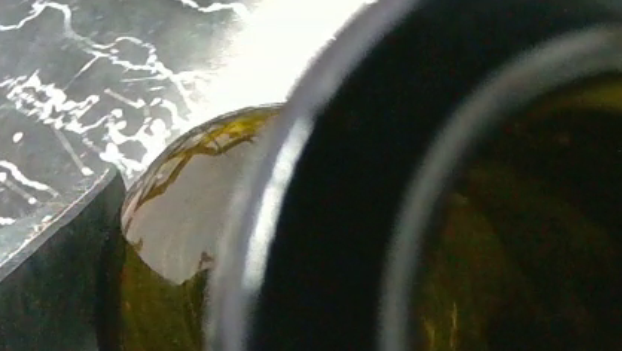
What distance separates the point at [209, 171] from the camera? about 4.6 inches
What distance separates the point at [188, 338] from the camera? about 4.3 inches
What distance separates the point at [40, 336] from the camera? about 4.1 inches
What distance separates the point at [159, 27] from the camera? about 15.1 inches
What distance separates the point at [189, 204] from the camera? about 4.6 inches
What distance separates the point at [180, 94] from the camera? about 14.6 inches
